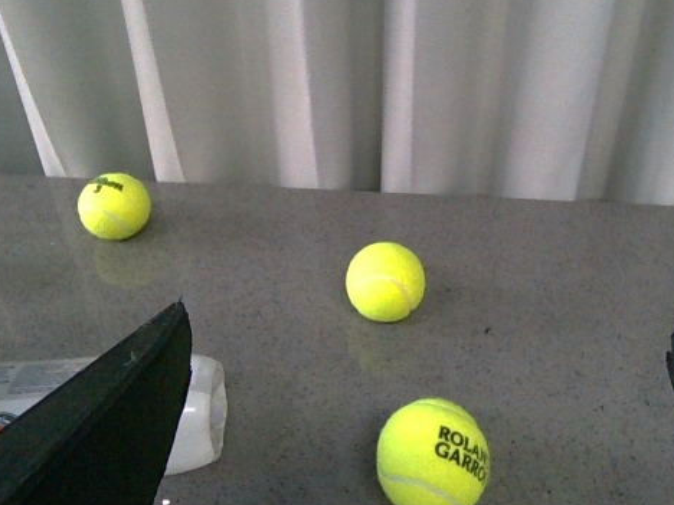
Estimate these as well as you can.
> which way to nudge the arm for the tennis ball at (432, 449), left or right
right
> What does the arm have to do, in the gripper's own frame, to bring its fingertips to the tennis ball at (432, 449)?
right: 1.0 in, down: 8.5 in, forward: 5.2 in
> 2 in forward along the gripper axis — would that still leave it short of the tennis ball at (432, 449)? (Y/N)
Y
